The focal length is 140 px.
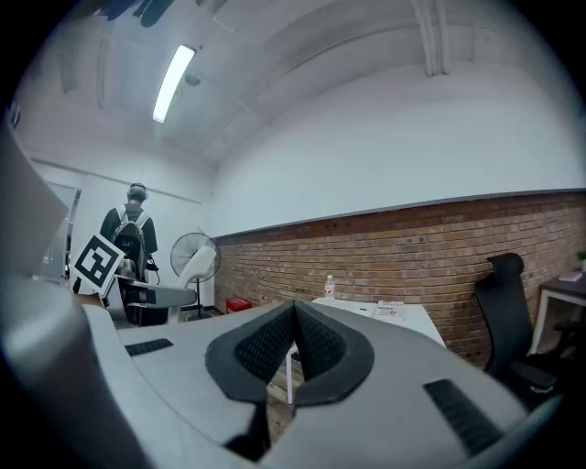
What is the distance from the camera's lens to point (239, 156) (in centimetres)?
225.2

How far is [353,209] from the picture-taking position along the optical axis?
3.160 feet

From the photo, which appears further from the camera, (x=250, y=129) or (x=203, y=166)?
(x=203, y=166)

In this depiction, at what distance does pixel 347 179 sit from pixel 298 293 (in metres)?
1.112

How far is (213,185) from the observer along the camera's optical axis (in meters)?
2.812

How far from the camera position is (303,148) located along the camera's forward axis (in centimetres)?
134.4

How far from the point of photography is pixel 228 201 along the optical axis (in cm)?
217.3

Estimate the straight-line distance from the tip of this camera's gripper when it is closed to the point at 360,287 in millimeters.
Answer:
1071

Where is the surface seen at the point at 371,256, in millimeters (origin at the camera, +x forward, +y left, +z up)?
(966, -581, -170)

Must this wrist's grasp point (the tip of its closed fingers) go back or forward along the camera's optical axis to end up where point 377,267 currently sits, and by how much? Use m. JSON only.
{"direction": "forward", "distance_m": 0.818}

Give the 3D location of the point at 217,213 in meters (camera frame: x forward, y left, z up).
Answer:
(2.392, 1.448, 0.372)

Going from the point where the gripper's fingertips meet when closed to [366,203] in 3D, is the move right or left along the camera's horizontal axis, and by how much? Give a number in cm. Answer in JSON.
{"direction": "right", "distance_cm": 52.1}

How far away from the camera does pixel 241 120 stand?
70.35 inches

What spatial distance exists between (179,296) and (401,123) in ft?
5.117

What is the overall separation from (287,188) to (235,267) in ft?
4.683

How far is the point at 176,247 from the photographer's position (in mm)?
1809

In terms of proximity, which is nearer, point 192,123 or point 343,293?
point 343,293

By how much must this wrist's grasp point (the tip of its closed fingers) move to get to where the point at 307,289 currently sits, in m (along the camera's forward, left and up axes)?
(1.134, -0.124, -0.474)

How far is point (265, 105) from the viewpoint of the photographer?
60.96 inches

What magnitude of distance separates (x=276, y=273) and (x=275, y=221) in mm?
573

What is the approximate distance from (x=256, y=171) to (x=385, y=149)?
61.07 inches

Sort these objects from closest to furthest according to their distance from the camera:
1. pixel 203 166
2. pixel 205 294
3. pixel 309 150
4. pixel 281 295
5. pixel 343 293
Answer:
pixel 343 293 → pixel 309 150 → pixel 281 295 → pixel 205 294 → pixel 203 166

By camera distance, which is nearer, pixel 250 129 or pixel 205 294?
pixel 250 129

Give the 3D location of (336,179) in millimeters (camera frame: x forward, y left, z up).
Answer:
(1077, -346, 444)

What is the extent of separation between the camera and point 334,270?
1.120 metres

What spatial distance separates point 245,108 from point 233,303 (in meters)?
2.714

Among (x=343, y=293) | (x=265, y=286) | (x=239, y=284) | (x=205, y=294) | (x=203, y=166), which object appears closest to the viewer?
(x=343, y=293)
